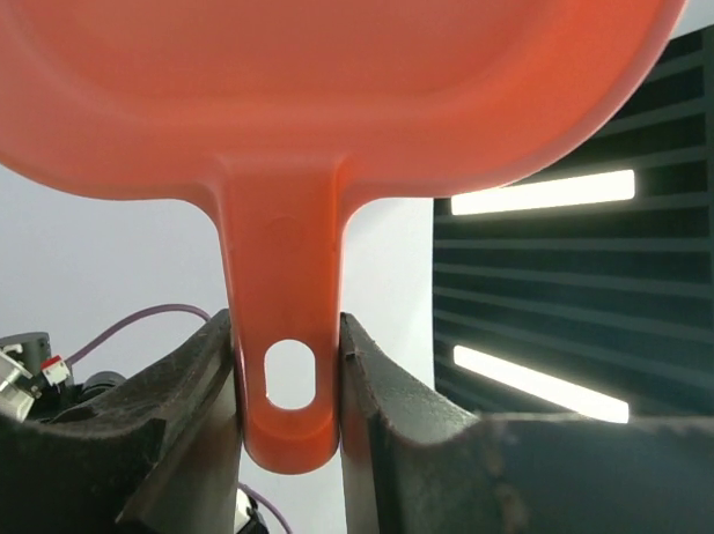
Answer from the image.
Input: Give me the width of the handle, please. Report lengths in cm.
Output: 2.3 cm.
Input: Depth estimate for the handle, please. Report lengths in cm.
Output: 9.9 cm.
